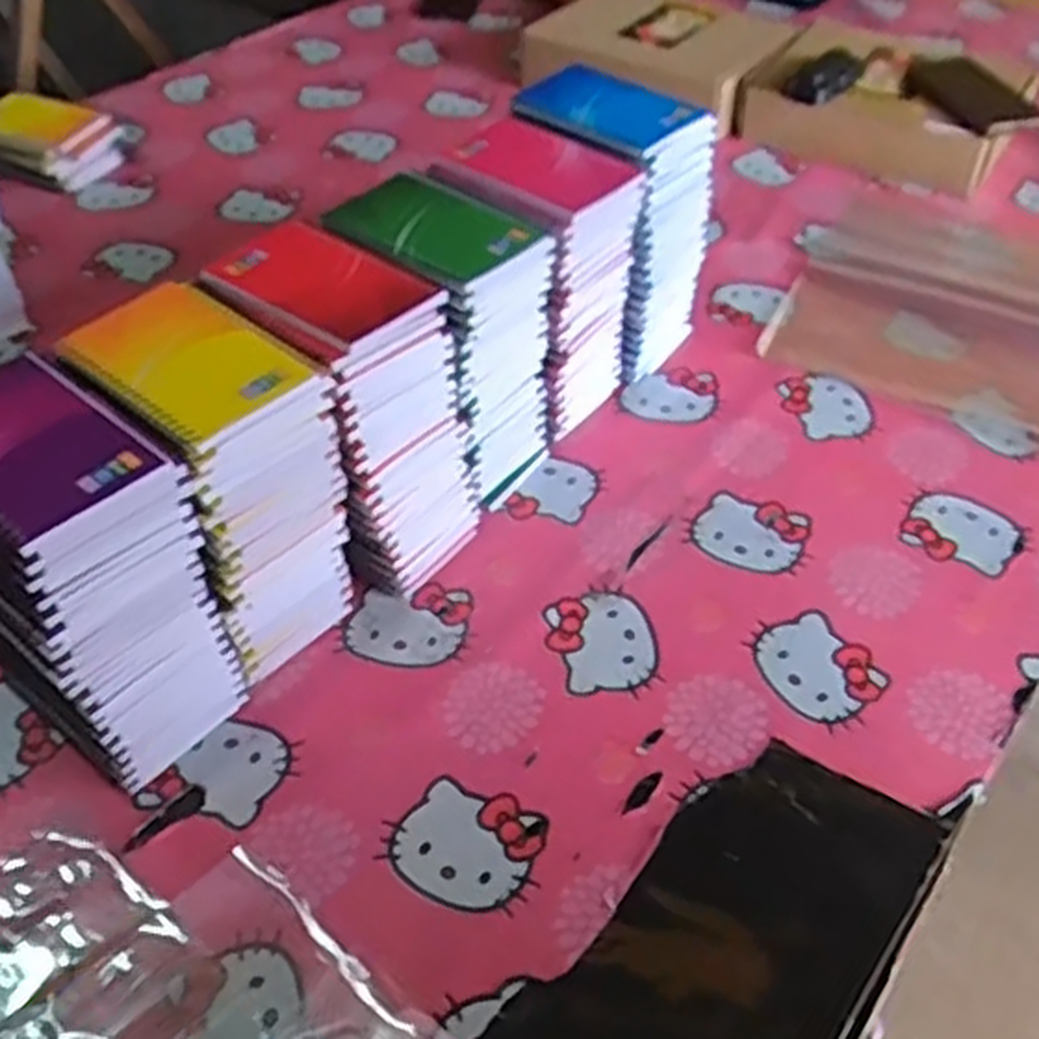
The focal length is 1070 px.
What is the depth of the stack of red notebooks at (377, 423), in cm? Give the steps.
Endpoints: (278, 226), (455, 556)
Actual span: about 24.5 cm
Apparent span = sqrt((455 - 278)^2 + (556 - 226)^2) = 374 px
Distance from the camera = focal length * actual span / apparent span = 1070 * 24.5 / 374 = 70.1 cm
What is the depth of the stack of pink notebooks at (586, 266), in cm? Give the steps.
Endpoints: (495, 121), (620, 384)
Actual span: about 22.1 cm
Apparent span = sqrt((620 - 495)^2 + (384 - 121)^2) = 291 px
Distance from the camera = focal length * actual span / apparent span = 1070 * 22.1 / 291 = 81.3 cm
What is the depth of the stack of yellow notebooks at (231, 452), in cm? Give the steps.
Endpoints: (139, 295), (336, 626)
Actual span: about 23.3 cm
Apparent span = sqrt((336 - 139)^2 + (626 - 295)^2) = 385 px
Distance from the camera = focal length * actual span / apparent span = 1070 * 23.3 / 385 = 64.8 cm
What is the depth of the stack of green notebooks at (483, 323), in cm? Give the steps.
Endpoints: (385, 179), (544, 457)
Actual span: about 22.7 cm
Apparent span = sqrt((544 - 385)^2 + (457 - 179)^2) = 320 px
Distance from the camera = focal length * actual span / apparent span = 1070 * 22.7 / 320 = 75.9 cm
